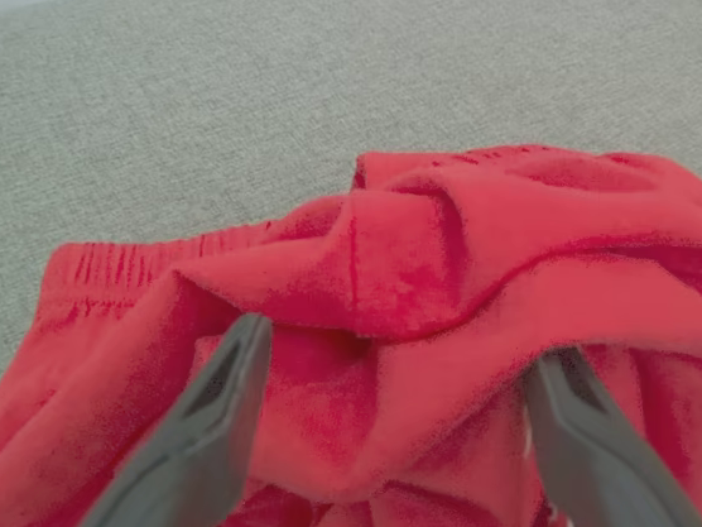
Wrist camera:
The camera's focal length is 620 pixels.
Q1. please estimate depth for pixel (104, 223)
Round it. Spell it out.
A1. Twenty-two centimetres

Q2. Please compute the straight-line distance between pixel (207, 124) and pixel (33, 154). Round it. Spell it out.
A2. Seven centimetres

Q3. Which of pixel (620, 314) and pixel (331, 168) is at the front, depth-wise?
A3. Pixel (620, 314)

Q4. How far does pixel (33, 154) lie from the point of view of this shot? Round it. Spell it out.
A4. Twenty-four centimetres

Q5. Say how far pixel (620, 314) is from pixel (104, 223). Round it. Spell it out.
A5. Eighteen centimetres

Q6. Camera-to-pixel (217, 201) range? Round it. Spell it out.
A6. Twenty-three centimetres

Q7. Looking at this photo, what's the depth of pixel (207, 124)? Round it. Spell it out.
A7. Twenty-six centimetres

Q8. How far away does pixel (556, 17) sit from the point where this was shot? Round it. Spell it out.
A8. Thirty-three centimetres

